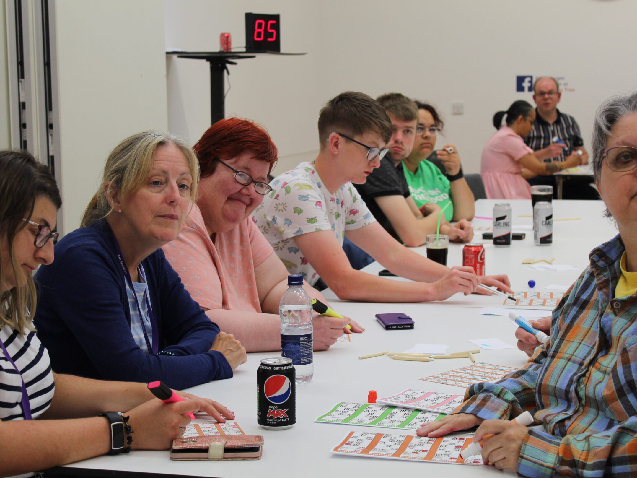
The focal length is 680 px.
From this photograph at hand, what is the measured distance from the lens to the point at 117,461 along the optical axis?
116 cm

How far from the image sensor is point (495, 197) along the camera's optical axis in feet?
18.6

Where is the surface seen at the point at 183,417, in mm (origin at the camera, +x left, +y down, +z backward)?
(239, 317, -1212)

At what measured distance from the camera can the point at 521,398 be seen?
1319 millimetres

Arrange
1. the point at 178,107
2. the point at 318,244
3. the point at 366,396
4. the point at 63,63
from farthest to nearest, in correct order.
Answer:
the point at 178,107, the point at 63,63, the point at 318,244, the point at 366,396

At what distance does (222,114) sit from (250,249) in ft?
7.84

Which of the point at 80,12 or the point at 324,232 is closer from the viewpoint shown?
the point at 324,232

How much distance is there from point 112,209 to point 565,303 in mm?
981

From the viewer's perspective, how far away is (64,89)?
10.9 ft

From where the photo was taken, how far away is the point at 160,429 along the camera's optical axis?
1.20m

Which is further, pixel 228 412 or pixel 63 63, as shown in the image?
pixel 63 63

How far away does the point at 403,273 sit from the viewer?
8.61ft

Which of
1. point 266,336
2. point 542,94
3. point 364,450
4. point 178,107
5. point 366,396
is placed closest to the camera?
point 364,450

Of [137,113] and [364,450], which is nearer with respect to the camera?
[364,450]

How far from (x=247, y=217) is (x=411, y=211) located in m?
1.61

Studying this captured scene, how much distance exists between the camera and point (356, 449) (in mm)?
1167

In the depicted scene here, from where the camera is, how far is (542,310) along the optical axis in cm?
211

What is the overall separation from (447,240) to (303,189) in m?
0.87

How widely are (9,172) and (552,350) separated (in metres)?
1.06

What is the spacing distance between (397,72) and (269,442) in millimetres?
6891

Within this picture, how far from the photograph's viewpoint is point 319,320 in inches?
68.7

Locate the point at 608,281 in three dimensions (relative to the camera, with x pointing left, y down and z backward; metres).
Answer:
(-0.54, 0.08, -1.24)

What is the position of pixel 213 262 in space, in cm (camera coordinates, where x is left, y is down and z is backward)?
(30, 7, -192)
